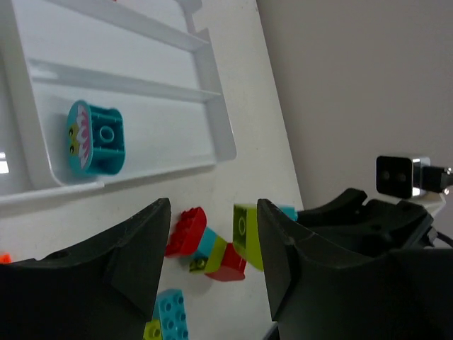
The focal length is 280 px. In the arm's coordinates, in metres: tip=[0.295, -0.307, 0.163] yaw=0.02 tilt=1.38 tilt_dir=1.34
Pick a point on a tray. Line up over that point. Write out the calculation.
Tray: at (212, 142)
Spot straight below the gripper: (75, 233)
Offset right in the image ≈ 0.176 m
Offset up in the image ≈ 0.162 m
Image right, in the arm's axes = (cos(yaw), sin(yaw)) = (cos(0.02), sin(0.02)) = (1.000, 0.020)
Image up, in the arm's axes = (-sin(yaw), cos(yaw)) = (-0.020, 1.000)
Move = offset right · image right + offset up · image up = 0.176 · (1.000, 0.020) + 0.162 · (-0.020, 1.000) = (0.173, 0.166) m
Target = tip + move = (0.295, -0.307) + (0.173, 0.166) = (0.468, -0.141) m
Length of the move = √(0.173² + 0.166²) = 0.240 m
Already lined up (within 0.02 m)? 0.240 ≥ 0.02, so no
